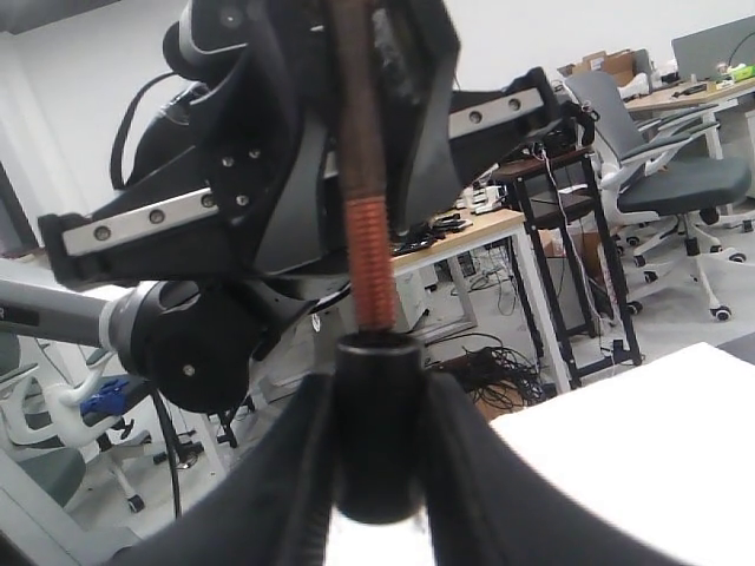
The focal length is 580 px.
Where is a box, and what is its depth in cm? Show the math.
Position in the image: (617, 64)
Edge pixels: (562, 67), (632, 67)
Apparent size = 632 - 562 = 70 px
Physical size ≈ 51.2 cm
Depth = focal length × physical size / apparent size = 580 × 51.2 / 70 = 424.2 cm
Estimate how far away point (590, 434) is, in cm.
65.6
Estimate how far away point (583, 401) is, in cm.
72.3
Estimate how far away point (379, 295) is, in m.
0.113
